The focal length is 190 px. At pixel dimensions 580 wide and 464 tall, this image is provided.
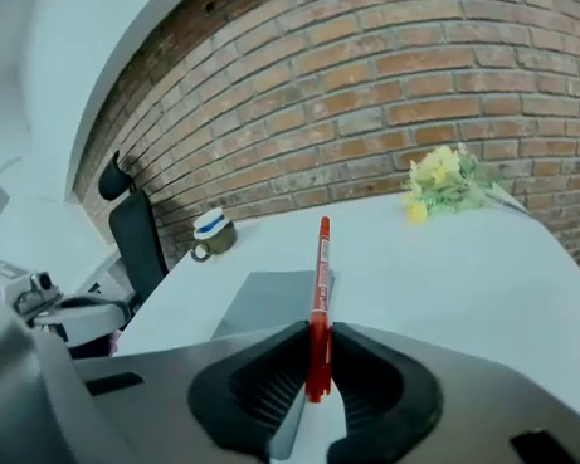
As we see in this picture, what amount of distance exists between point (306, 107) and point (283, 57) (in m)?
0.141

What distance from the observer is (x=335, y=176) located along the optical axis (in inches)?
20.06

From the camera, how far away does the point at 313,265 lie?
0.969 ft

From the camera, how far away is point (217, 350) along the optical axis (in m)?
0.072

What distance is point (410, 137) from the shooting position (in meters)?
0.374

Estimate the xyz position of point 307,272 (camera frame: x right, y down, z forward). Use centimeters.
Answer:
(2.5, 6.0, 27.7)

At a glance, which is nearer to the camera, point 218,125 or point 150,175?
point 218,125

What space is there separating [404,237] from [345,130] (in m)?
0.316

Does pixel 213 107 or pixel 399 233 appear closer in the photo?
pixel 399 233

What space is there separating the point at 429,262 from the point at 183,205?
0.925m

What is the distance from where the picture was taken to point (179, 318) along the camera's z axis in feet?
1.053

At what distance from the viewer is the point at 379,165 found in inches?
17.54

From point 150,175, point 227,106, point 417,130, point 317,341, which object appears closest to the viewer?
point 317,341

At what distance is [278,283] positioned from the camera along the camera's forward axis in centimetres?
27.9

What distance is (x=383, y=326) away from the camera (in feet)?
0.562

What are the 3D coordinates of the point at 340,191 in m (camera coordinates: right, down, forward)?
(0.144, -0.118, 0.531)

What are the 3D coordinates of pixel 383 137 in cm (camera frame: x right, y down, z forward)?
(22.2, -23.5, 40.1)

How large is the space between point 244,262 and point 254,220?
182 mm

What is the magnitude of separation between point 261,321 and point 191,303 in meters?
0.190

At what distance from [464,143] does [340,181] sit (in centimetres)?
34.8

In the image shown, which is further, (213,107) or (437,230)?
(213,107)

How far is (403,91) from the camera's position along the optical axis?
32.2 cm

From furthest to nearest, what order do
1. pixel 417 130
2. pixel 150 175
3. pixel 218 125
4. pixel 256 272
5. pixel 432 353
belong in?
pixel 150 175, pixel 218 125, pixel 417 130, pixel 256 272, pixel 432 353
